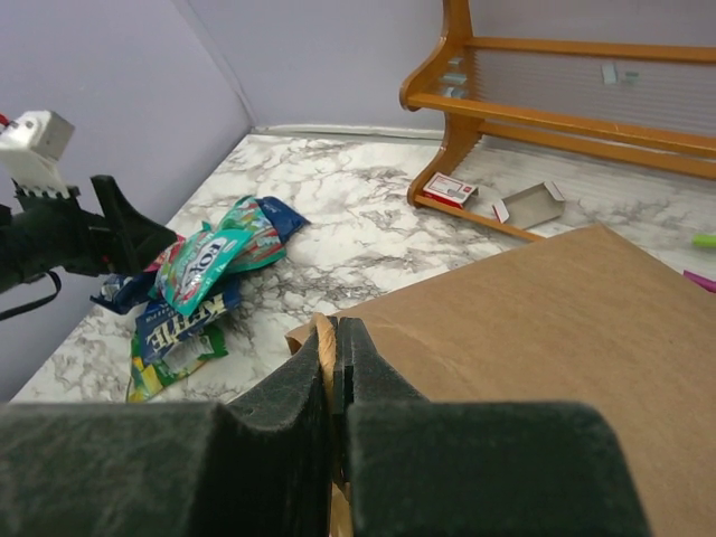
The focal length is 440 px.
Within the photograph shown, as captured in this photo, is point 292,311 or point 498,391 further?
point 292,311

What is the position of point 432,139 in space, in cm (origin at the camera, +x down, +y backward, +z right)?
(-21.9, -73.5, 12.1)

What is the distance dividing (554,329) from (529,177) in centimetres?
40.2

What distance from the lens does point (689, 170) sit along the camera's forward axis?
512 millimetres

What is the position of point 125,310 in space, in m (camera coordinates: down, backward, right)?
(0.059, -0.645, -0.345)

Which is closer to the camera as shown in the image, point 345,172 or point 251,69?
point 345,172

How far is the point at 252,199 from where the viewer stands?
72.7cm

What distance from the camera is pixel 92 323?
73.8 centimetres

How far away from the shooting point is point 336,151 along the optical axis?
806mm

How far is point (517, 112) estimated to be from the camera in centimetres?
45.5

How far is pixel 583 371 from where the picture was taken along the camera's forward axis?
0.772 ft

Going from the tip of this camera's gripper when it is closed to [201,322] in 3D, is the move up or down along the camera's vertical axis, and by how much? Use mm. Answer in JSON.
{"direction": "down", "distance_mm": 46}

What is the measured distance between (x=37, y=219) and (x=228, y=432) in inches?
17.73

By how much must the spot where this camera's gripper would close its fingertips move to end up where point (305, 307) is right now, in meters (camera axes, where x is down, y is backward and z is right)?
(0.031, -0.451, -0.067)

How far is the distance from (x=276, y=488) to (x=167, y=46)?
0.942 meters

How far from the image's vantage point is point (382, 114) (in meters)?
0.780

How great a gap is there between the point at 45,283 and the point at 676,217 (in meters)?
0.919

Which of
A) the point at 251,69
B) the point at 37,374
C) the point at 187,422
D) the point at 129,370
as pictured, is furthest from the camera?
the point at 251,69

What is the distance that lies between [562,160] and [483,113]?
0.196 m

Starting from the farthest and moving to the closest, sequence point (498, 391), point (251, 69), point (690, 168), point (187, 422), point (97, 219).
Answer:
point (251, 69) → point (690, 168) → point (97, 219) → point (498, 391) → point (187, 422)

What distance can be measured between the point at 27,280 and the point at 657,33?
0.671 metres

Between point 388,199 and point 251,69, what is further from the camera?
point 251,69

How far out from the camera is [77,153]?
726 millimetres

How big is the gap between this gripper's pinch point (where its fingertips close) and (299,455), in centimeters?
10.0

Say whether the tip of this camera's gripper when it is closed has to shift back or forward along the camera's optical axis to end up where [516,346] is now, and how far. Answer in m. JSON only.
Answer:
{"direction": "forward", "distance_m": 0.100}

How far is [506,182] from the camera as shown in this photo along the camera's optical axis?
2.019 feet

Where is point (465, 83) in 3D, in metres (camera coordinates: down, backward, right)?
(-0.226, -0.529, 0.128)
